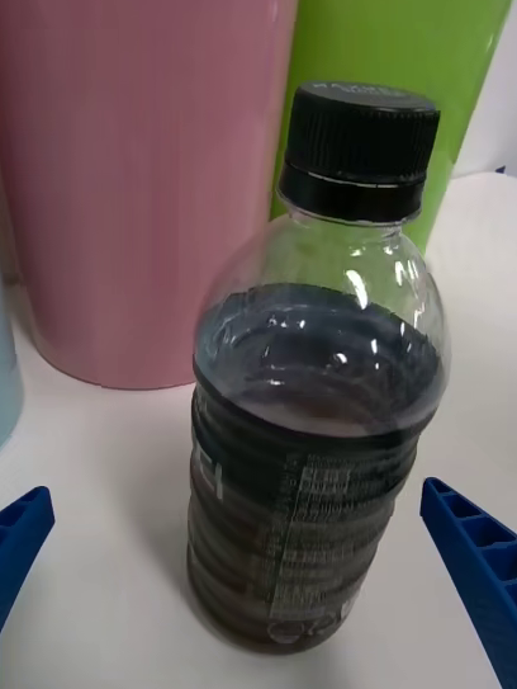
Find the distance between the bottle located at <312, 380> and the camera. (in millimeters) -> 112 millimeters
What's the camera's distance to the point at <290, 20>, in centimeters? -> 23.3 centimeters
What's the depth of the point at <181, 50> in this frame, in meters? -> 0.198 meters
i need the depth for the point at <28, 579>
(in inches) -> 7.7 inches
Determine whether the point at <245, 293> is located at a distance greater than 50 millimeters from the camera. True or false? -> True
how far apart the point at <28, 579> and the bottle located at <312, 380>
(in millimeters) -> 160 millimeters
